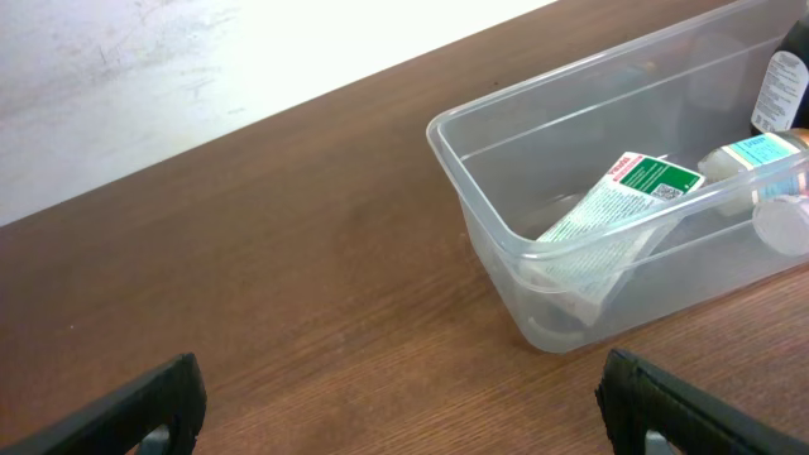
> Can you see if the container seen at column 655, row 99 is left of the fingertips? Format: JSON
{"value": false}
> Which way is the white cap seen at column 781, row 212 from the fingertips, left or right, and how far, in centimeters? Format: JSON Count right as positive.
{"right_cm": 17}
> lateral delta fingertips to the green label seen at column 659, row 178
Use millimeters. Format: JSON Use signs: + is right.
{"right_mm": 161}
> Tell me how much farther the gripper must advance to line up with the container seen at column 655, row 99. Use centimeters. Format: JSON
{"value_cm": 22}
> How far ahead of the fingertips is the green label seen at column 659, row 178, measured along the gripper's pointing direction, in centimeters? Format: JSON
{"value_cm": 18}
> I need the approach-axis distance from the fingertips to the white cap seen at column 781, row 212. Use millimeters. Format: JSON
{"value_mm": 101}
